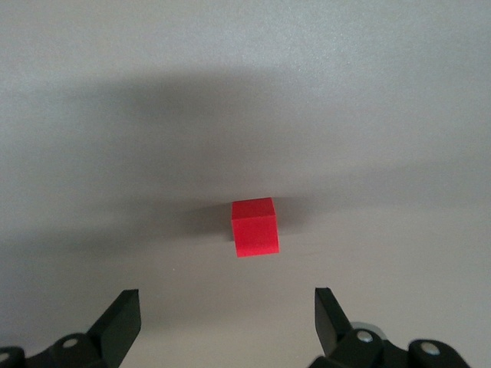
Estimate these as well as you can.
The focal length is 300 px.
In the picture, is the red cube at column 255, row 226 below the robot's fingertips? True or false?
False.

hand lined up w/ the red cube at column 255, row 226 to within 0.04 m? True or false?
True

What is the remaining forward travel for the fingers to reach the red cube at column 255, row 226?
7.5 cm more.

